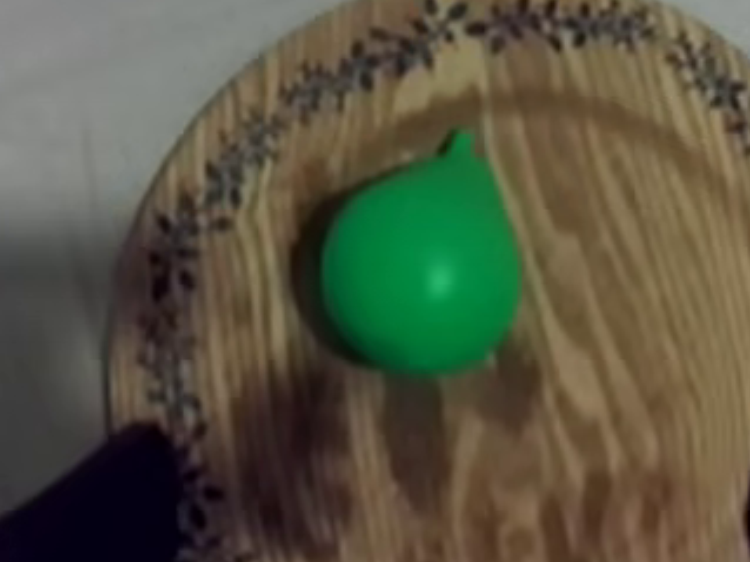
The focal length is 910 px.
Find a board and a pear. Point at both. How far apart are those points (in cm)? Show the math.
Board: at (645, 346), depth ≈ 36.2 cm
Pear: at (417, 264), depth ≈ 30.6 cm
Difference in the image plane ≈ 9.8 cm
Depth difference = 36.2 − 30.6 = 5.6 cm
Straight-line distance = √(difference in the image plane² + depth difference²) = √(9.8² + 5.6²) = 11.3 cm
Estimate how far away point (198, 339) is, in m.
0.327
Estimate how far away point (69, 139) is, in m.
0.333
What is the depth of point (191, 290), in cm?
32.8
